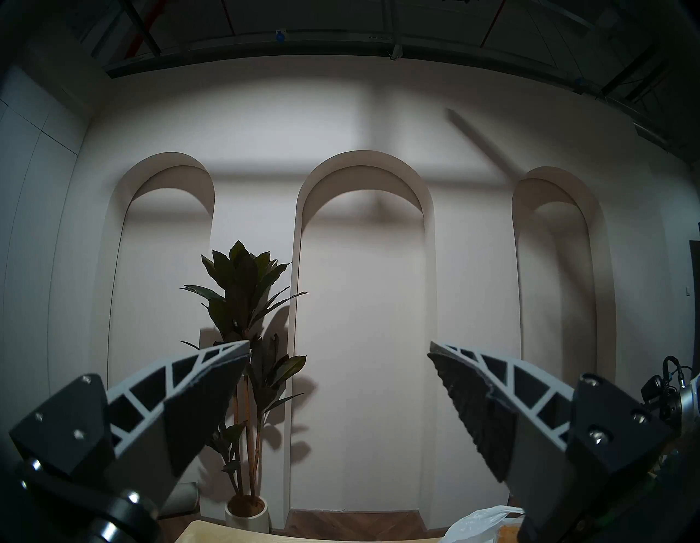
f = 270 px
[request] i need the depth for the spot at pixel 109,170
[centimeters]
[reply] 154.4
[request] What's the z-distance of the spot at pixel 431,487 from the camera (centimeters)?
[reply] 128.2
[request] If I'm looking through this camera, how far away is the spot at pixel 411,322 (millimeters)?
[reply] 1603
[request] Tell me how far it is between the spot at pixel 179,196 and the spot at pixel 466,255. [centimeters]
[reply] 187.5
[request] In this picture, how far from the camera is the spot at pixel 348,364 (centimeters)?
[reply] 156.0
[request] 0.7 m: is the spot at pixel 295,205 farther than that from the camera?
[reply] yes
